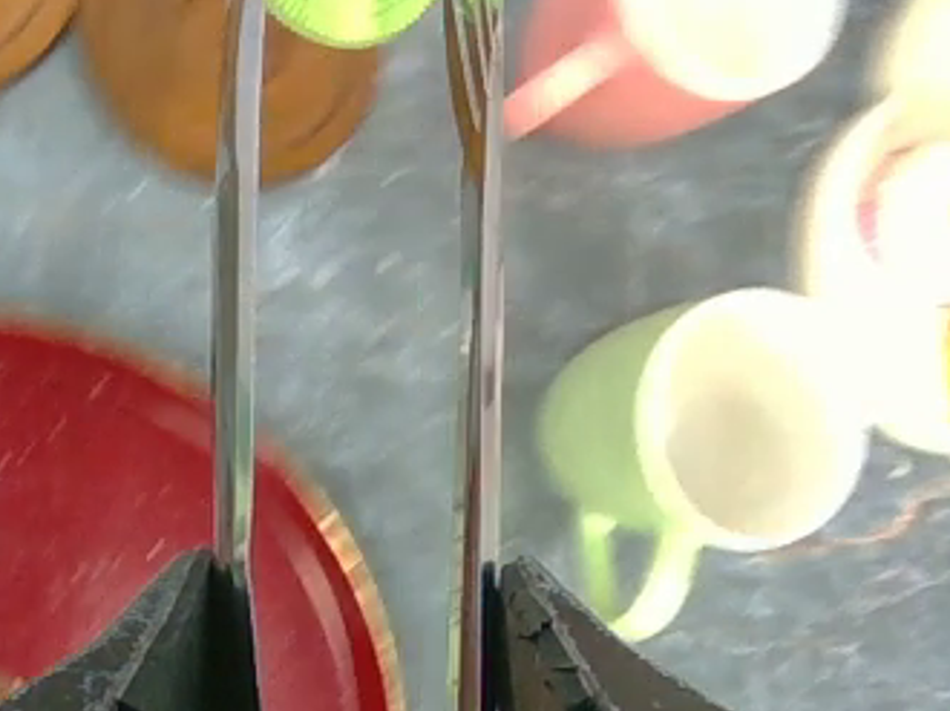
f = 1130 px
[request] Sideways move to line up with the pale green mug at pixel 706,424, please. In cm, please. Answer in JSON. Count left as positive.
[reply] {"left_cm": -10.8}
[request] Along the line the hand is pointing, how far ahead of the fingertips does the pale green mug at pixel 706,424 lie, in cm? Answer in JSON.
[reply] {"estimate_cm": 14.5}
